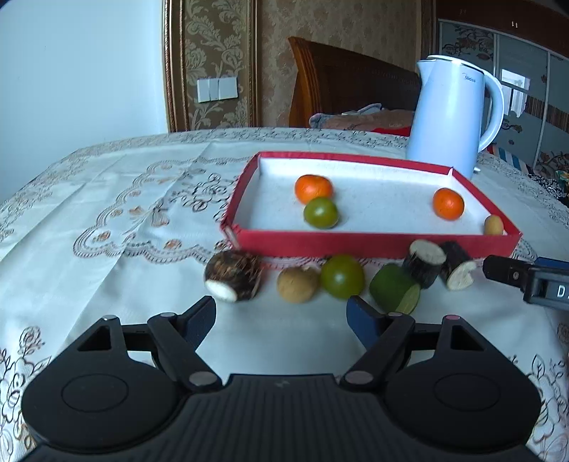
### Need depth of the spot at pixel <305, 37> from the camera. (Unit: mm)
about 1093 mm

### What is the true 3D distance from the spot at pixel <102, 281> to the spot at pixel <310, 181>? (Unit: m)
about 0.233 m

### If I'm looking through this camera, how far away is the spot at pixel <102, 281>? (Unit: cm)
about 18.9 cm

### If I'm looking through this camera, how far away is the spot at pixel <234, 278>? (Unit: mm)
about 184 mm

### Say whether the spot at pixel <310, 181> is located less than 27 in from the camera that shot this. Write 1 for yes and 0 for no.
1

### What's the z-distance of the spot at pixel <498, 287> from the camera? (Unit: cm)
about 19.3 cm

